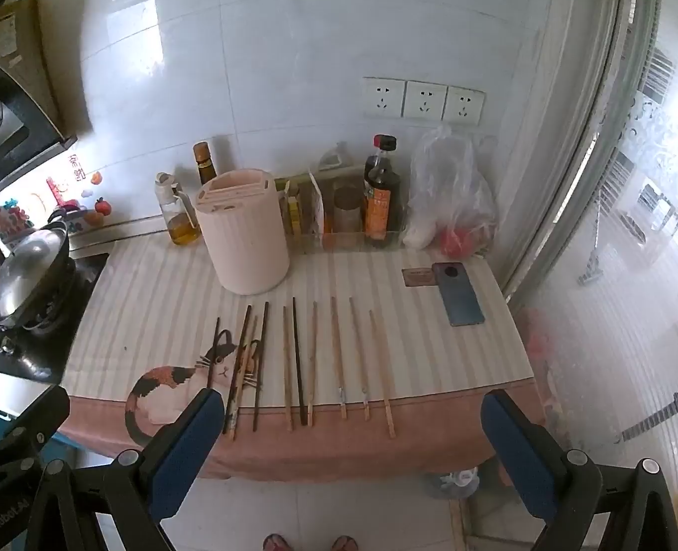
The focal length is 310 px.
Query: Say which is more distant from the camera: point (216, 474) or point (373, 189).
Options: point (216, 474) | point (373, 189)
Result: point (373, 189)
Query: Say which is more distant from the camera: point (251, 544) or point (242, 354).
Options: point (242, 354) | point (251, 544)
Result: point (251, 544)
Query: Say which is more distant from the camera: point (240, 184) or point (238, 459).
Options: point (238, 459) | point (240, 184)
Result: point (240, 184)
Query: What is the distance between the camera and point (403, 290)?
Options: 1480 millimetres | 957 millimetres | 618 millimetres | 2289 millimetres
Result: 618 millimetres
